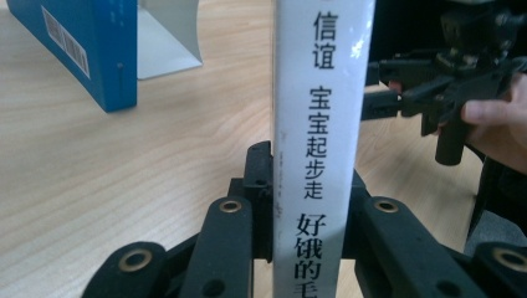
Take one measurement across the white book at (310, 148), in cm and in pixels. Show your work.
Real size ~ 1.9 cm
Opposite edges: (273, 148), (356, 149)
Size in the image = sqrt((356 - 273)**2 + (149 - 148)**2) = 83 px
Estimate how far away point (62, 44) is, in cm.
22.7
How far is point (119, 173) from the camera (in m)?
0.20
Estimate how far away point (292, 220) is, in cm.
6.9
